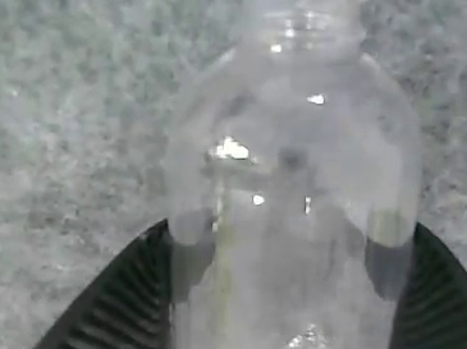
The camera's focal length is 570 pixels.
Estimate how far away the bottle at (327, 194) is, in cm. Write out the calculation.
True span ≈ 5.3 cm
Edges: (166, 194), (417, 194)
Apparent span = 417 − 166 = 251 px
Distance from the camera = focal length × true span / apparent span = 570 × 5.3 / 251 = 12.0 cm
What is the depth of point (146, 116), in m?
0.12
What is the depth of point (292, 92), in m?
0.11
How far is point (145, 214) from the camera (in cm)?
12.5
